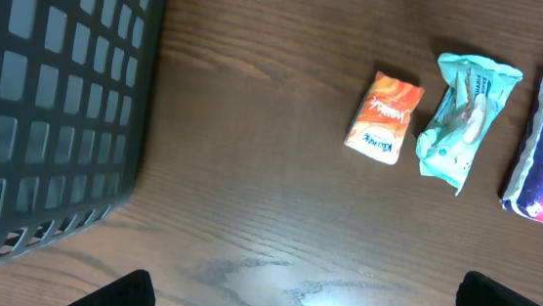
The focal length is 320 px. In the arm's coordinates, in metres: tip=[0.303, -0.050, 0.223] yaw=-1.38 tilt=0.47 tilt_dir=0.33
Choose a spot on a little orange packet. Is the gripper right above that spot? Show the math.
Little orange packet: pixel (376, 135)
Where the gripper would land: (319, 211)
Offset right in the image: about 0.052 m
Offset up in the image: about 0.073 m
Image right, in the arm's axes = (cos(yaw), sin(yaw)) = (cos(-1.38), sin(-1.38)) = (0.190, -0.982)
Image up, in the arm's axes = (-sin(yaw), cos(yaw)) = (0.982, 0.190)
Move = offset right * image right + offset up * image up = 0.052 * (0.190, -0.982) + 0.073 * (0.982, 0.190) = (0.082, -0.037) m
Target = tip + move = (0.303, -0.050) + (0.082, -0.037) = (0.385, -0.087) m
Length of the move = sqrt(0.082^2 + (-0.037)^2) = 0.090 m
Lined up (within 0.02 m)? 0.090 >= 0.02, so no
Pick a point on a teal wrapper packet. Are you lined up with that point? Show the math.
Teal wrapper packet: pixel (480, 79)
Where the gripper would land: (319, 211)
Offset right in the image: about 0.139 m
Offset up in the image: about 0.120 m
Image right, in the arm's axes = (cos(yaw), sin(yaw)) = (cos(-1.38), sin(-1.38)) = (0.190, -0.982)
Image up, in the arm's axes = (-sin(yaw), cos(yaw)) = (0.982, 0.190)
Move = offset right * image right + offset up * image up = 0.139 * (0.190, -0.982) + 0.120 * (0.982, 0.190) = (0.144, -0.114) m
Target = tip + move = (0.303, -0.050) + (0.144, -0.114) = (0.447, -0.164) m
Length of the move = sqrt(0.144^2 + (-0.114)^2) = 0.184 m
Lined up (within 0.02 m)? 0.184 >= 0.02, so no
